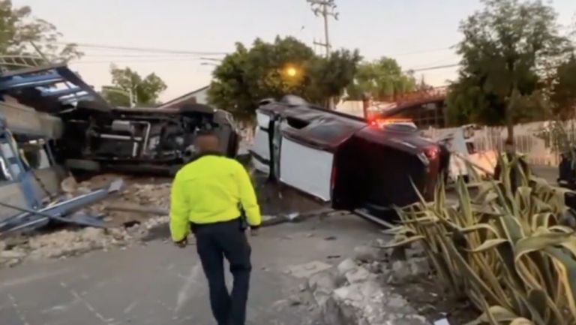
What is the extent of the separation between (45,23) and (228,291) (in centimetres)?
3462

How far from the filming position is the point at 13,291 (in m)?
6.67

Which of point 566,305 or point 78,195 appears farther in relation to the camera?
point 78,195

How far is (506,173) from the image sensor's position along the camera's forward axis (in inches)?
163

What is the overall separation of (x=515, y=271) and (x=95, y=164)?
12.7 m

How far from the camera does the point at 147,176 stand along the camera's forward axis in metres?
14.4

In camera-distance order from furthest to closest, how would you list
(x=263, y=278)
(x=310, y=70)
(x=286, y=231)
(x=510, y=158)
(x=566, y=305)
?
(x=310, y=70)
(x=286, y=231)
(x=263, y=278)
(x=510, y=158)
(x=566, y=305)

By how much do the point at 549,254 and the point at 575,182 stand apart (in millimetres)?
3849

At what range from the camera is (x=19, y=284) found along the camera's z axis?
7.07m

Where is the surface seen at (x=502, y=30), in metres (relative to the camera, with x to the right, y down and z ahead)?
(8.83, -5.44, 25.55)

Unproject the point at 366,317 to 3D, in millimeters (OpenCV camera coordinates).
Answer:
(446, 884, 3529)

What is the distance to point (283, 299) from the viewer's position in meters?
5.44

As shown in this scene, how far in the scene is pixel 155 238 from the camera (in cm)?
961

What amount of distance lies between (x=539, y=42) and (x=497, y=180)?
23.3 m

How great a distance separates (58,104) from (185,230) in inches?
447

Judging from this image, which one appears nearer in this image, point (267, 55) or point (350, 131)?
point (350, 131)

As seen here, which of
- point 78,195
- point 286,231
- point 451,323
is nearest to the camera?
point 451,323

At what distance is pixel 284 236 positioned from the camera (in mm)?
9156

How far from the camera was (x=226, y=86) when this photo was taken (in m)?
37.6

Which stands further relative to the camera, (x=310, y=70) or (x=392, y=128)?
(x=310, y=70)

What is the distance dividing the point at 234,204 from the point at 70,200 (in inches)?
279

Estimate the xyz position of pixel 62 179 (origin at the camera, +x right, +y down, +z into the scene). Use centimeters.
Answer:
(-506, 37, 1391)

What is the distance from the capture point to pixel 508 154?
17.1 ft
